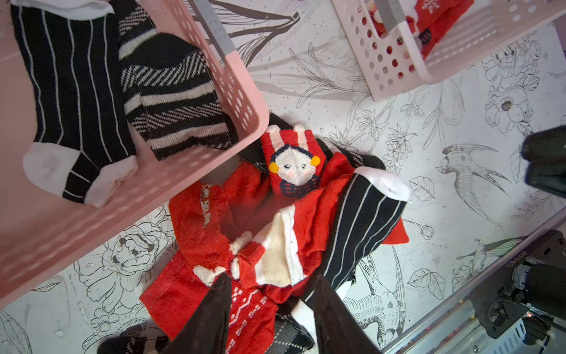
To point my fingers straight at the black-and-white striped sock at pixel column 79, row 159, up or down in my image? Tell me briefly.
=> Up, in the image.
To point my fingers straight at the white basket at pixel column 396, row 70, up or down in my image? Tell me briefly.
=> Up, in the image.
Sideways move to line up with the black-and-white striped sock at pixel column 79, row 159, please. Tell me briefly.
=> It comes to 19 cm to the left.
